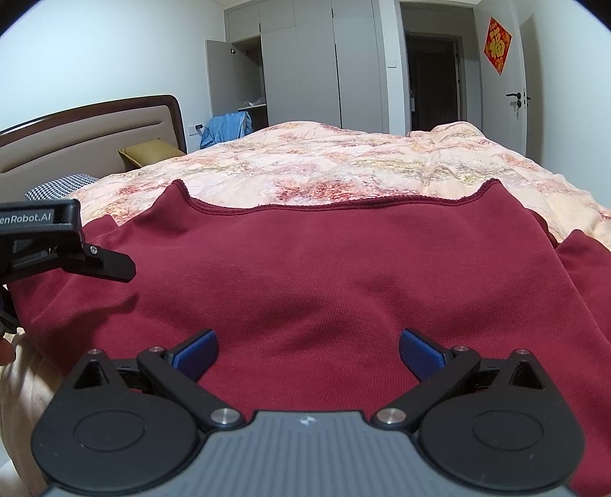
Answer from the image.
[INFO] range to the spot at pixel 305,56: 234.0 cm
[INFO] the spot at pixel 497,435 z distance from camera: 4.4 cm
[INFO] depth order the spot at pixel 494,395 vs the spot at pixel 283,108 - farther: the spot at pixel 283,108
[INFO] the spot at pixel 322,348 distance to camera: 13.9 cm
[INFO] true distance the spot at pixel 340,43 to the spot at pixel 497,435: 312.3 cm
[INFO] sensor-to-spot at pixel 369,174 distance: 46.2 cm
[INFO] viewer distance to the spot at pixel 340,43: 217.2 cm
